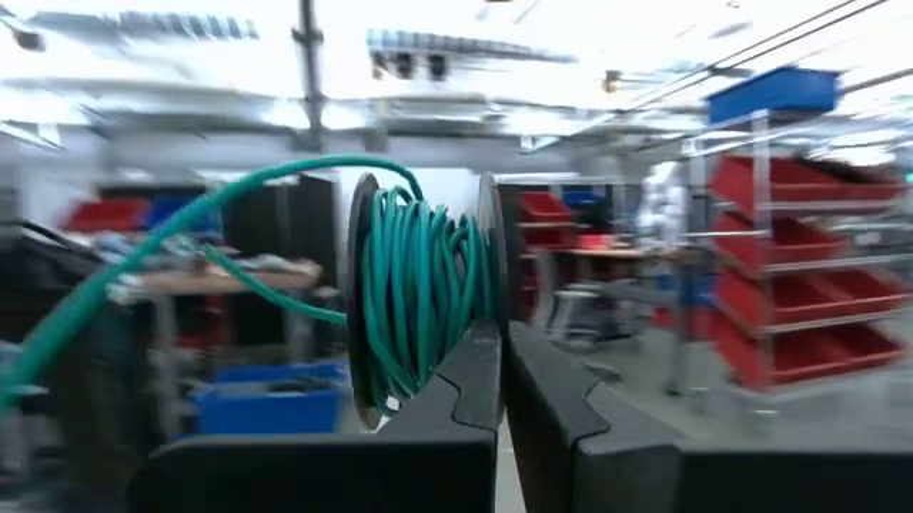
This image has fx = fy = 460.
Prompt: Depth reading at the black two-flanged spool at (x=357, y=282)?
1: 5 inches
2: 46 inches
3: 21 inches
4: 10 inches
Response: 1

